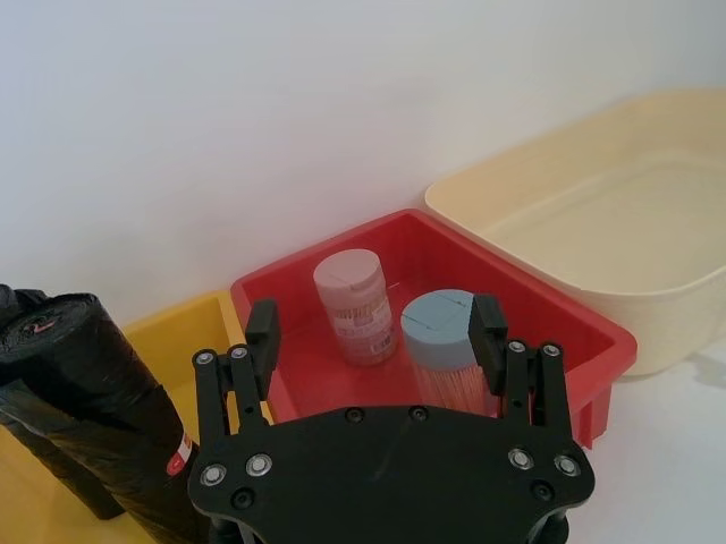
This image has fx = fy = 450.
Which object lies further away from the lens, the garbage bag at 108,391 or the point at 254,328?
The garbage bag at 108,391.

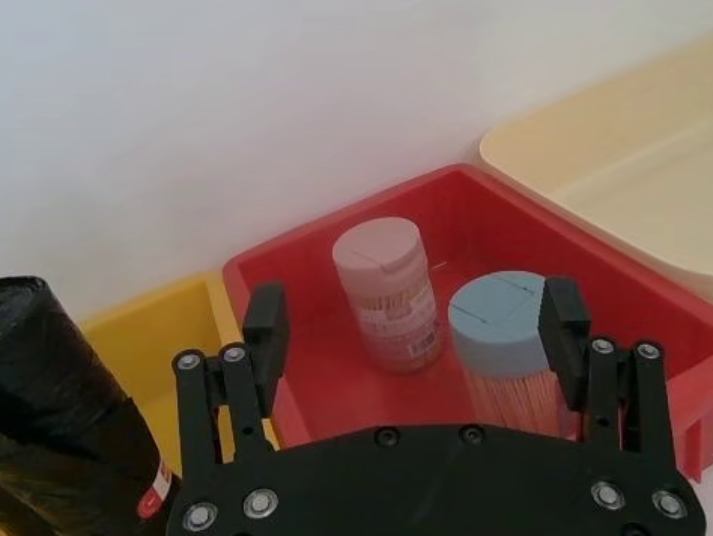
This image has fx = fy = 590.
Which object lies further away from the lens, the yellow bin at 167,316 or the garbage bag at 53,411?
The yellow bin.

